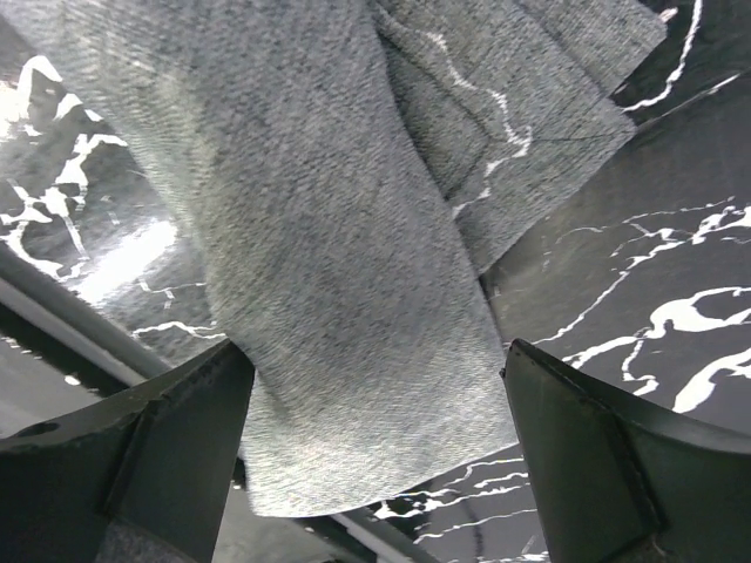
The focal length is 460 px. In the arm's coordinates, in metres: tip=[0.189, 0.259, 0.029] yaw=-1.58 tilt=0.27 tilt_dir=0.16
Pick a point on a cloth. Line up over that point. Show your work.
Cloth: pixel (317, 137)
Where the gripper would land: (374, 346)
Gap right in the image ≈ -0.011 m
Gap up in the image ≈ 0.072 m
Image right, in the arm's axes = (cos(yaw), sin(yaw)) = (cos(-1.58), sin(-1.58)) = (-0.009, -1.000)
Image up, in the arm's axes = (-sin(yaw), cos(yaw)) = (1.000, -0.009)
Move = gap right × image right + gap up × image up = -0.011 × (-0.009, -1.000) + 0.072 × (1.000, -0.009) = (0.072, 0.010) m
Goal = tip + move = (0.189, 0.259) + (0.072, 0.010) = (0.261, 0.269) m
Length of the move = √(0.072² + 0.010²) = 0.073 m
Lined up already (within 0.02 m)? 0.073 ≥ 0.02, so no
